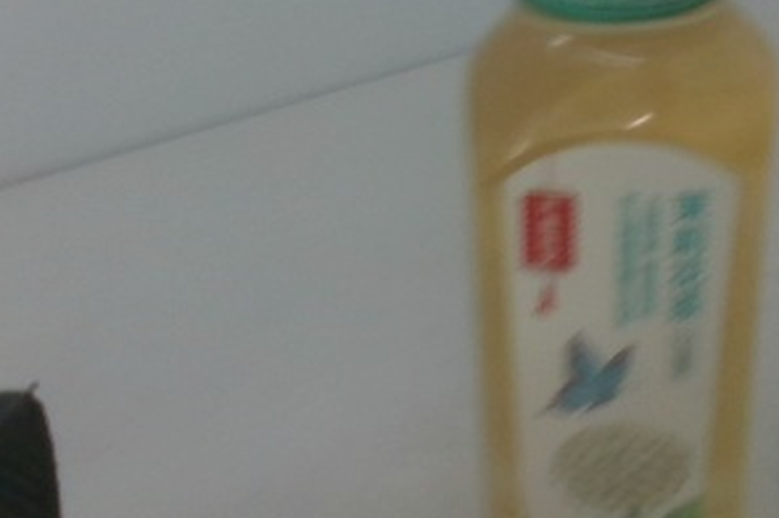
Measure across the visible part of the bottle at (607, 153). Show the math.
Physical size ≈ 5.7 cm
Endpoints: (471, 153), (769, 153)
Size in pixels = 769 - 471 = 298 px
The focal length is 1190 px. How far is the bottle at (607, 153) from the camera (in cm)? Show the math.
Depth = focal length · physical size / size in pixels = 1190 · 5.7 / 298 = 22.8 cm
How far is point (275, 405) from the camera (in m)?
0.374
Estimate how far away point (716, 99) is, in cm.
21.9
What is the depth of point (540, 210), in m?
0.232
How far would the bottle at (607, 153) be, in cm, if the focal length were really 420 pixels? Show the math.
Depth = focal length · physical size / size in pixels = 420 · 5.7 / 298 = 8.0 cm
